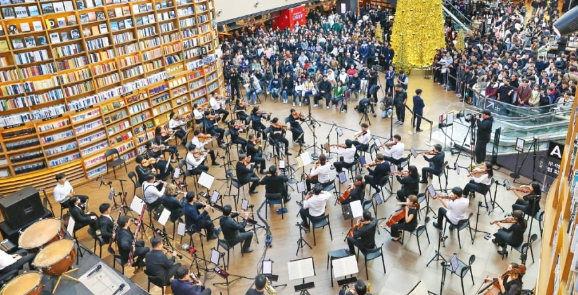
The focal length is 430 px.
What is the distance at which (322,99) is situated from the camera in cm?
1459

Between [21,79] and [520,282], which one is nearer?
[520,282]

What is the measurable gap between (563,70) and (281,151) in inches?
354

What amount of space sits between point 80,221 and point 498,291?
681cm

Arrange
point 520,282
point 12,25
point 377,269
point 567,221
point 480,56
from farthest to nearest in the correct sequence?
point 480,56, point 12,25, point 377,269, point 520,282, point 567,221

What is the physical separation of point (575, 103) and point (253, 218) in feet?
19.3

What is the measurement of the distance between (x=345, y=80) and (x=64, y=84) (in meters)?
8.13

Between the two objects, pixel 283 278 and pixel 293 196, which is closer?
pixel 283 278

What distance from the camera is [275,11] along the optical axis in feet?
74.0

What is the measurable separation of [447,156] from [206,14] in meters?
8.28

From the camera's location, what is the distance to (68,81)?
33.5ft

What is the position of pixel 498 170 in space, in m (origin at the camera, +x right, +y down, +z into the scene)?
(4.81, 0.54, 9.51)

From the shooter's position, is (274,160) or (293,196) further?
(274,160)

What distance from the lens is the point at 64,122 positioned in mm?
10406

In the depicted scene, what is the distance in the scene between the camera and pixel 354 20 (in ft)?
81.1

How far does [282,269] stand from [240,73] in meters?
10.1

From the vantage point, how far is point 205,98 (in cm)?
1382

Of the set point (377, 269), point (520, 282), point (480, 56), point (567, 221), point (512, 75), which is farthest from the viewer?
point (480, 56)

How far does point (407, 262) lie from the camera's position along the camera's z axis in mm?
6991

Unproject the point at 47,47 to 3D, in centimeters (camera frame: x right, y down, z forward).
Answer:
(-531, -222, 981)

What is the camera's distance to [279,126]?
10480 mm

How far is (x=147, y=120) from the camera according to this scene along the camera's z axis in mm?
12196

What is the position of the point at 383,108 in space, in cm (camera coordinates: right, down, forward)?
(292, -119, 1293)
